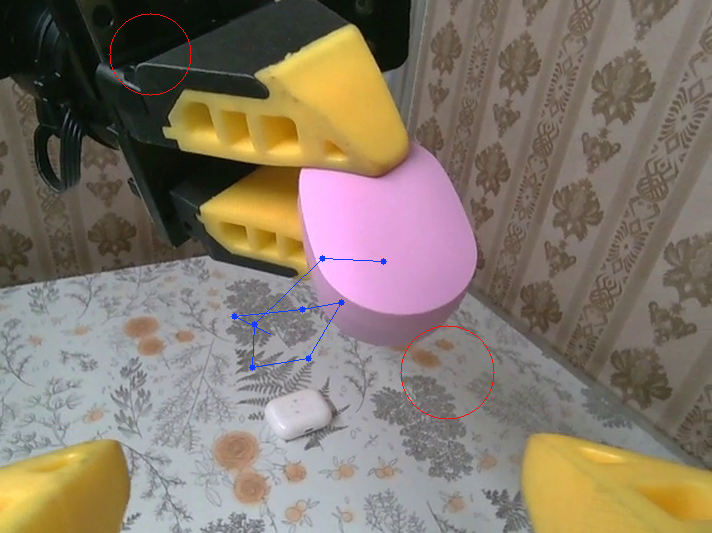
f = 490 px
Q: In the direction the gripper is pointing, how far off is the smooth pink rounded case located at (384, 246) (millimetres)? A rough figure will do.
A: 36 mm
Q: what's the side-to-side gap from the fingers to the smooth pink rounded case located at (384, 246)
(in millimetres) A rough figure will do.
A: Right by 14 mm
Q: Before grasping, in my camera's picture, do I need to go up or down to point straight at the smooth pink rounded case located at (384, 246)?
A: Up
